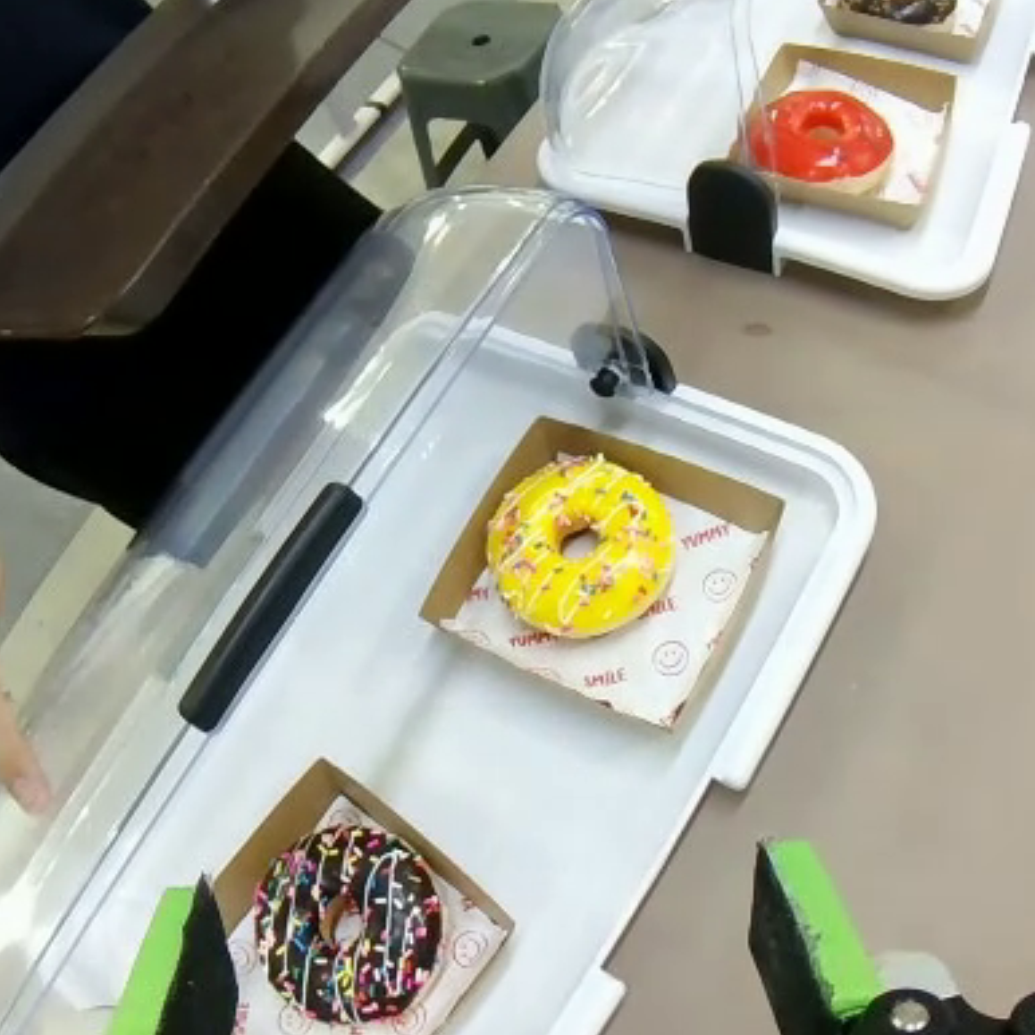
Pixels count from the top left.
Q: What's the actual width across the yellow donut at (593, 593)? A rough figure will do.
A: 0.09 metres wide.
